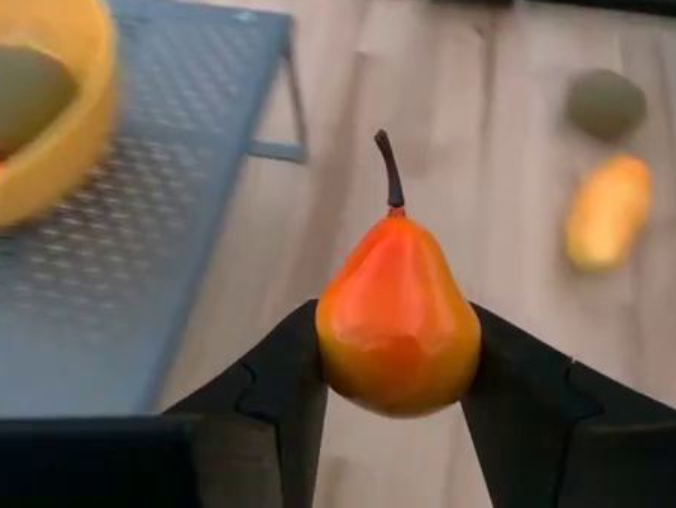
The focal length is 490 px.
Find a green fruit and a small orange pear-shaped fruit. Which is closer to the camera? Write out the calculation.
Green fruit: at (2, 87), depth ≈ 21.6 cm
Small orange pear-shaped fruit: at (398, 328), depth ≈ 7.6 cm
Comparison: 7.6 < 21.6
Closer to the camera: small orange pear-shaped fruit
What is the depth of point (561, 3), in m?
0.548
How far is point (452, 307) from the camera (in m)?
0.079
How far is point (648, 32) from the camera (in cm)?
52.6
